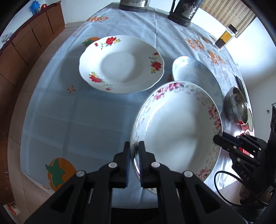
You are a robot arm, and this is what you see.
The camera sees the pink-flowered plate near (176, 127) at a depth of 6 in.
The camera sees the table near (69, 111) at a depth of 7 in.
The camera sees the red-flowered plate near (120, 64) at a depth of 8 in.
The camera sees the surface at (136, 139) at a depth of 5 in.
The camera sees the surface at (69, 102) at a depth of 7 in.
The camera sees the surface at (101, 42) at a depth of 8 in.
